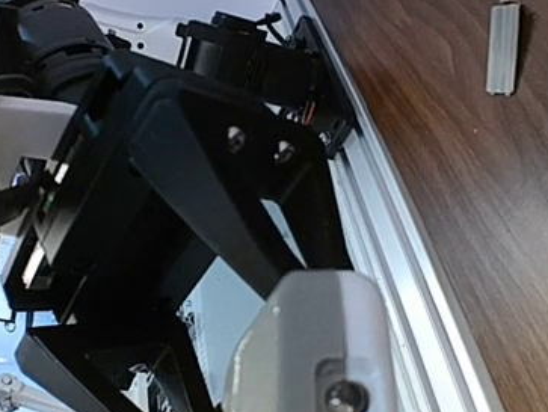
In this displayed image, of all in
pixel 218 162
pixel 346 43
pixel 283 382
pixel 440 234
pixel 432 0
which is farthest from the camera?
pixel 346 43

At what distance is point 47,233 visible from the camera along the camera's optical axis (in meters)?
0.141

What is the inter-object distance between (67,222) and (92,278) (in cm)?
3.4

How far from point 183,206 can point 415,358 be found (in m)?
0.264

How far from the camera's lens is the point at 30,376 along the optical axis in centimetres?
15.2

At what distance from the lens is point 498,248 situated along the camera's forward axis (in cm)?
27.9

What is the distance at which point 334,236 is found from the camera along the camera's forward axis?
0.457 ft

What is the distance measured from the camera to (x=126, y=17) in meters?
0.430

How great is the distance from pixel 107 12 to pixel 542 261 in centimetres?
40.2

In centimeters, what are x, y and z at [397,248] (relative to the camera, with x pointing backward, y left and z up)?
(-36.8, -9.0, -3.2)

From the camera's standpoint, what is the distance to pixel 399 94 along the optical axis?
393 millimetres

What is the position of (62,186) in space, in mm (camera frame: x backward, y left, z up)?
(-136, 60, 5)

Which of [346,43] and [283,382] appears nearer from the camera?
[283,382]

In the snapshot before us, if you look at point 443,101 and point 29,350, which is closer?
point 29,350

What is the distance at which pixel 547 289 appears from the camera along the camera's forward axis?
24.2cm

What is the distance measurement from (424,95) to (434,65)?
24mm

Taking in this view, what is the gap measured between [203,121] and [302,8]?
527mm

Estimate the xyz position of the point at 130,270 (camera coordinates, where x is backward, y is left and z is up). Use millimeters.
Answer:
(-170, 49, -23)

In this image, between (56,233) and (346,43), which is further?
(346,43)

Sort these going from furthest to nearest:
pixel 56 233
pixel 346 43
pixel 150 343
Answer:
1. pixel 346 43
2. pixel 150 343
3. pixel 56 233

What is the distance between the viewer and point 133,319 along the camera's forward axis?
180 mm

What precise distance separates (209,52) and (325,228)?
34.2 cm

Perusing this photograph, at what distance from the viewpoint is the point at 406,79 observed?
1.262 feet
